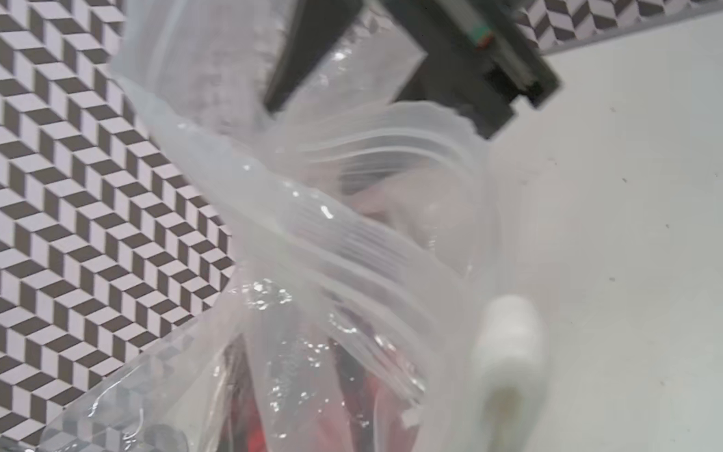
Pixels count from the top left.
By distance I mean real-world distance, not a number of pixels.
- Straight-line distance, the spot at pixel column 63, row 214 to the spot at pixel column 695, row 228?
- 23.9 in
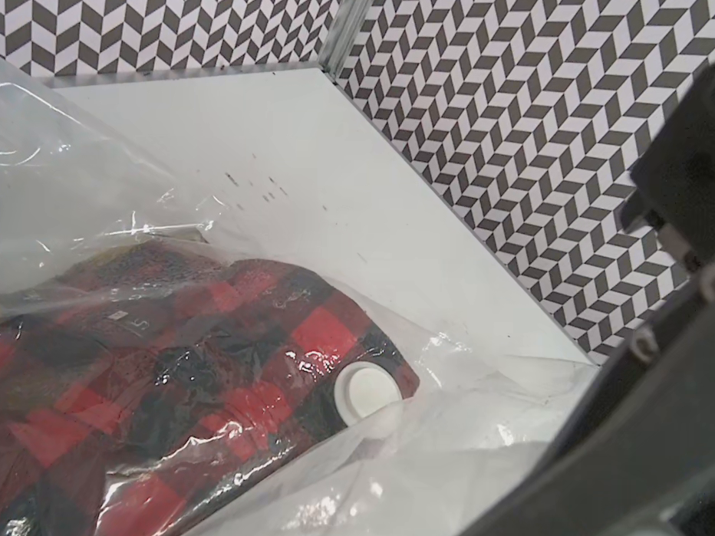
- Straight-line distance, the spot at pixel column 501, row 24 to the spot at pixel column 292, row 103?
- 11.6 in
